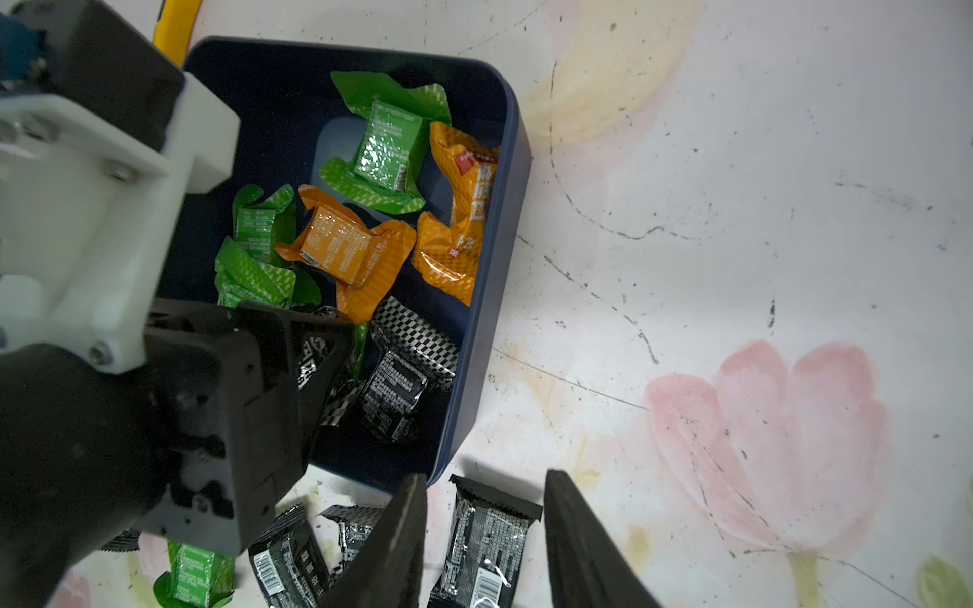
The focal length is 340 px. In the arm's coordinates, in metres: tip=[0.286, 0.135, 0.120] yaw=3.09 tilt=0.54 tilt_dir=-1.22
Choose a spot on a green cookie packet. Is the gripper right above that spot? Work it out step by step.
Green cookie packet: pixel (376, 180)
Spot straight below the gripper: (525, 398)
Gap right in the picture ≈ -0.083 m
Gap up in the picture ≈ 0.117 m
Picture right, in the arm's axes = (cos(yaw), sin(yaw)) = (cos(3.09), sin(3.09)) = (-0.999, 0.052)
Picture up, in the arm's axes = (-sin(yaw), cos(yaw)) = (-0.052, -0.999)
Move = gap right × picture right + gap up × picture up = -0.083 × (-0.999, 0.052) + 0.117 × (-0.052, -0.999) = (0.077, -0.121) m
New position = tip + move = (0.286, 0.135) + (0.077, -0.121) = (0.363, 0.014) m
Length of the move = √(0.077² + (-0.121)²) = 0.143 m
Lined up (within 0.02 m)? 0.143 ≥ 0.02, so no
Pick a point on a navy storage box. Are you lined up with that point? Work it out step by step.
Navy storage box: pixel (268, 79)
Spot straight below the gripper: (525, 398)
Gap right in the picture ≈ -0.156 m
Gap up in the picture ≈ 0.180 m
Picture right, in the arm's axes = (cos(yaw), sin(yaw)) = (cos(3.09), sin(3.09)) = (-0.999, 0.052)
Picture up, in the arm's axes = (-sin(yaw), cos(yaw)) = (-0.052, -0.999)
Move = gap right × picture right + gap up × picture up = -0.156 × (-0.999, 0.052) + 0.180 × (-0.052, -0.999) = (0.146, -0.188) m
New position = tip + move = (0.286, 0.135) + (0.146, -0.188) = (0.432, -0.053) m
Length of the move = √(0.146² + (-0.188)²) = 0.238 m
Lined up (within 0.02 m)? 0.238 ≥ 0.02, so no
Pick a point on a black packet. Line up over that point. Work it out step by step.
Black packet: pixel (289, 564)
Spot straight below the gripper: (525, 398)
Gap right in the picture ≈ -0.153 m
Gap up in the picture ≈ -0.109 m
Picture right, in the arm's axes = (cos(yaw), sin(yaw)) = (cos(3.09), sin(3.09)) = (-0.999, 0.052)
Picture up, in the arm's axes = (-sin(yaw), cos(yaw)) = (-0.052, -0.999)
Move = gap right × picture right + gap up × picture up = -0.153 × (-0.999, 0.052) + (-0.109) × (-0.052, -0.999) = (0.159, 0.101) m
New position = tip + move = (0.286, 0.135) + (0.159, 0.101) = (0.445, 0.236) m
Length of the move = √(0.159² + 0.101²) = 0.188 m
Lined up before moving (within 0.02 m)? 0.188 ≥ 0.02, so no
